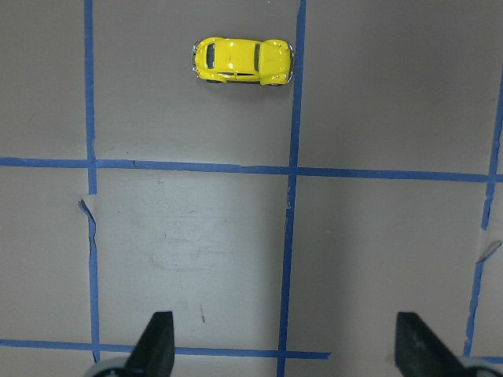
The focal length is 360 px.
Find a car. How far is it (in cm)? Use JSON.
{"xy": [221, 59], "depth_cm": 39.2}
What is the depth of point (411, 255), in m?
0.457
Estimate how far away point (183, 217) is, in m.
0.450
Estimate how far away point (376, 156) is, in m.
0.440
